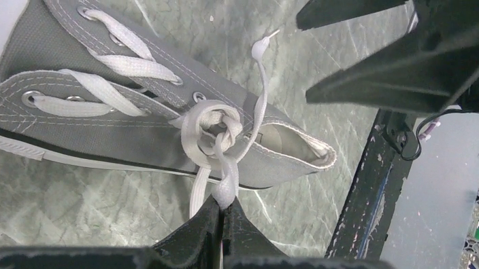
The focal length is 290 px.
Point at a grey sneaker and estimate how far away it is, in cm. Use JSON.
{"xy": [75, 93], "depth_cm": 13.5}
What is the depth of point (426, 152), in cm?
48.4
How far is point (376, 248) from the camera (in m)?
0.402
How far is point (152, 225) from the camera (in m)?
0.210
